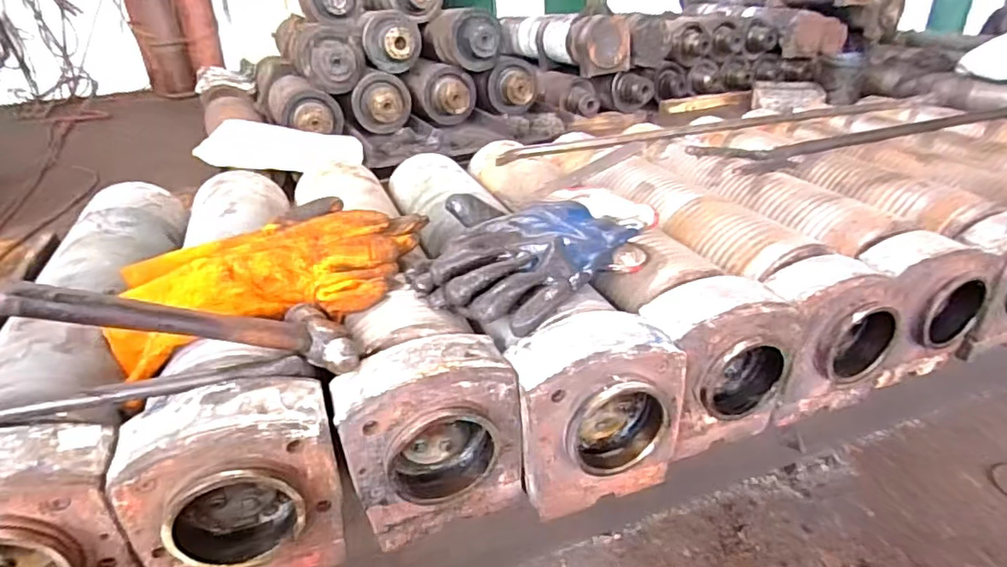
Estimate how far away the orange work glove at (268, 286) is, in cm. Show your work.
Edge pixels: (103, 332), (417, 235)
Physical size: about 35.7 cm
Size in pixels = sqrt((417 - 103)^2 + (332 - 235)^2) = 329 px
Focal length: about 580 px
Depth = focal length * physical size / size in pixels = 580 * 35.7 / 329 = 62.9 cm
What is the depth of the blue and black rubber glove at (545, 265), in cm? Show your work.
Edge pixels: (407, 277), (653, 215)
Physical size: about 28.8 cm
Size in pixels = sqrt((653 - 407)^2 + (277 - 215)^2) = 254 px
Depth = focal length * physical size / size in pixels = 580 * 28.8 / 254 = 65.8 cm
